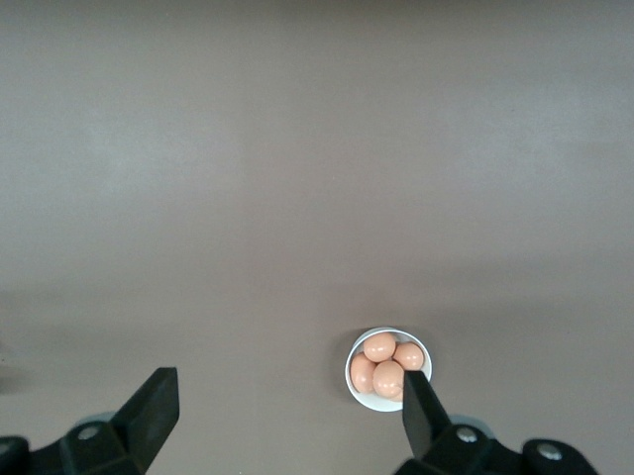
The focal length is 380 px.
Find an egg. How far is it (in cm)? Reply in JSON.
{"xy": [379, 346], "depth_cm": 51.3}
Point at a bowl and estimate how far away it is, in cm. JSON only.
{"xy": [372, 401], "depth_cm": 52.5}
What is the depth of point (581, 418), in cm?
57.9
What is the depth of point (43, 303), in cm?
54.9
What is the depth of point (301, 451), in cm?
57.9
